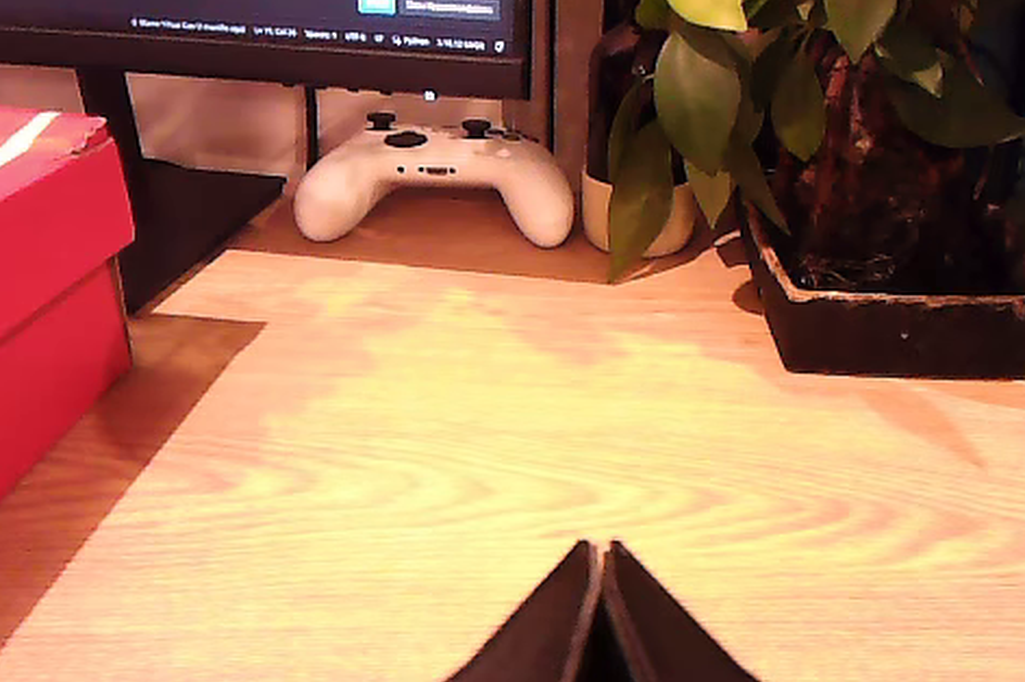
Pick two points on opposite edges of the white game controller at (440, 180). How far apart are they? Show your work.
Physical size ≈ 15.2 cm
Edge pixels: (305, 176), (568, 184)
Size in pixels = √((568 − 305)² + (184 − 176)²) = 263 px
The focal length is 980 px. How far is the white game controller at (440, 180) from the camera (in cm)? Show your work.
Distance = focal length × physical size / size in pixels = 980 × 15.2 / 263 = 56.6 cm
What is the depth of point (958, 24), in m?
0.40
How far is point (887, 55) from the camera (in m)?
0.40
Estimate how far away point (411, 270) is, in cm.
54.7
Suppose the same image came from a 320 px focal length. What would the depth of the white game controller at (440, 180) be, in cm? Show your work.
Distance = focal length × physical size / size in pixels = 320 × 15.2 / 263 = 18.5 cm
